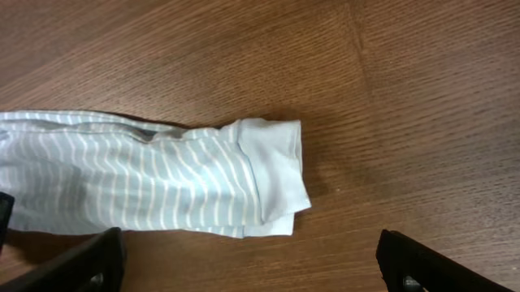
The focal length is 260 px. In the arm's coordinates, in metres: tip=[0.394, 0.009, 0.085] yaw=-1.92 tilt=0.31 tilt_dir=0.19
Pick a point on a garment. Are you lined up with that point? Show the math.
Garment: pixel (103, 170)
Spot straight below the gripper: (277, 180)
Error right in the image ≈ -0.145 m
Error up in the image ≈ -0.006 m (as if seen from straight overhead; perspective puts the point's pixel above the landing spot)
Image right, in the arm's axes = (cos(yaw), sin(yaw)) = (cos(-1.92), sin(-1.92)) = (-0.342, -0.940)
Image up, in the arm's axes = (-sin(yaw), cos(yaw)) = (0.940, -0.342)
Move = error right × image right + error up × image up = -0.145 × (-0.342, -0.940) + (-0.006) × (0.940, -0.342) = (0.044, 0.138) m
Goal = tip + move = (0.394, 0.009) + (0.044, 0.138) = (0.438, 0.147) m
Distance to move = √(0.044² + 0.138²) = 0.145 m
Lined up (within 0.02 m)? 0.145 ≥ 0.02, so no
